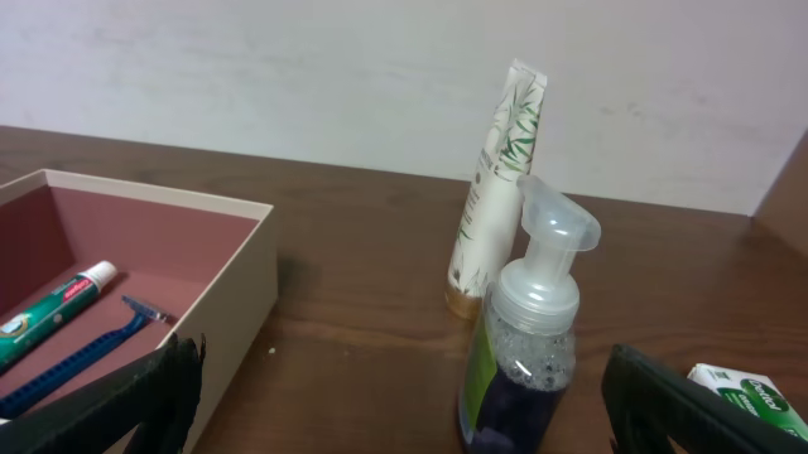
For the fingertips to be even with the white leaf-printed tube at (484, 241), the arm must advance 21 centimeters.
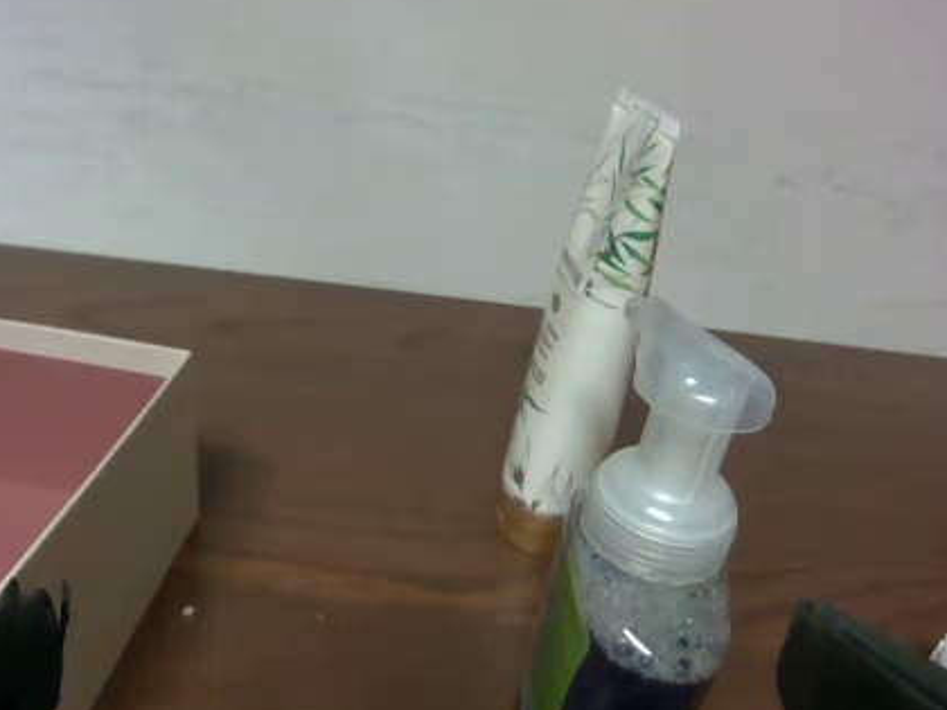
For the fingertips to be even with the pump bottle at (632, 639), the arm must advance 7 centimeters.
